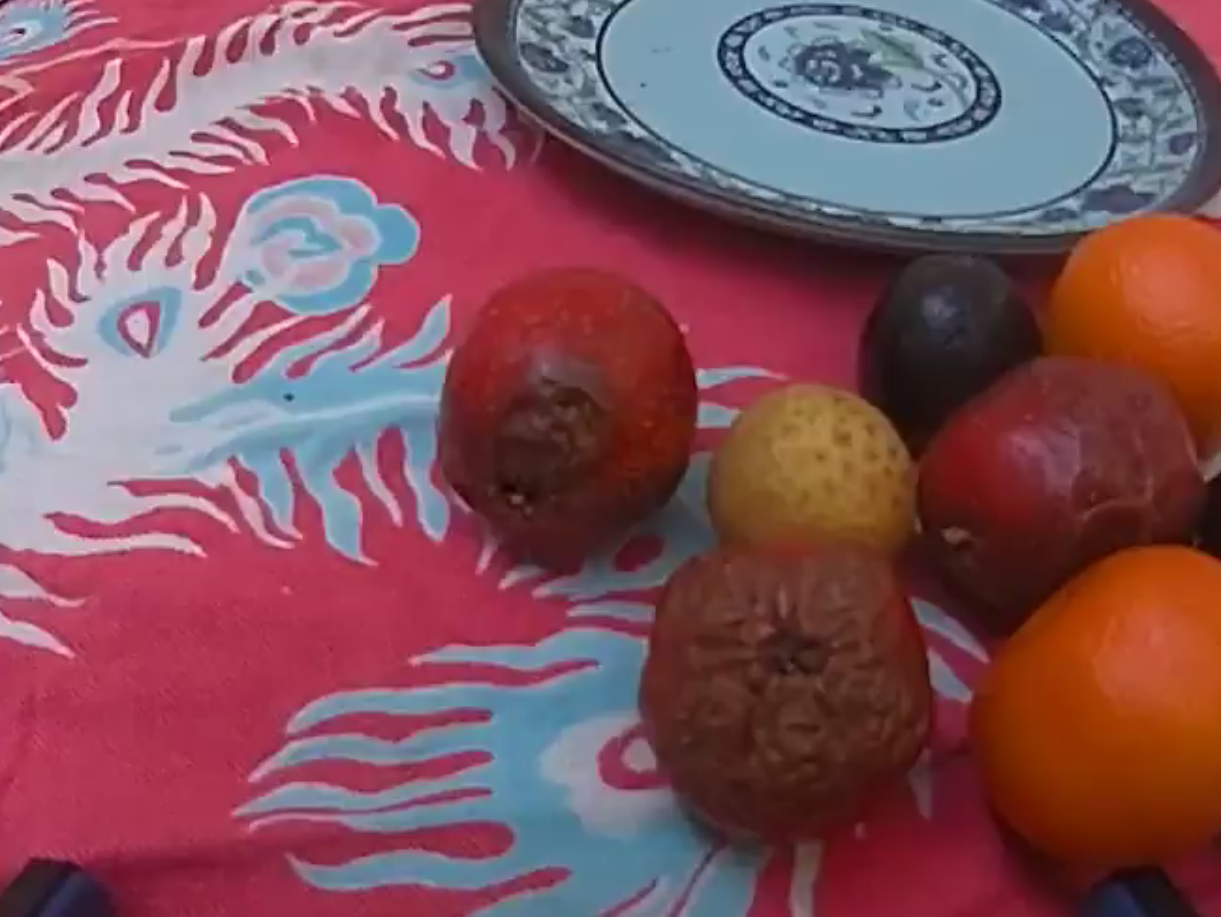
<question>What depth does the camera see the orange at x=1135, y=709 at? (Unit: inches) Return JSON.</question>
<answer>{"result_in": 3.8}</answer>
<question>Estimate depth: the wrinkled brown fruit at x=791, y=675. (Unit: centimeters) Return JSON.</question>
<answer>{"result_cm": 10.3}</answer>
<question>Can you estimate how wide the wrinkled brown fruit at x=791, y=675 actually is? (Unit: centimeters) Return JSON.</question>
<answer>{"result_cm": 2.8}</answer>
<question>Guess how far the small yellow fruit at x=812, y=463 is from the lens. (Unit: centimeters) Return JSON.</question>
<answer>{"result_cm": 12.5}</answer>
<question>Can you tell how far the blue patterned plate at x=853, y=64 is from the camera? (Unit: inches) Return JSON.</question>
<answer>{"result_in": 8.2}</answer>
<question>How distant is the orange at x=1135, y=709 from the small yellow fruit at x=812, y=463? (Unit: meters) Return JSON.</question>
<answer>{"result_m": 0.045}</answer>
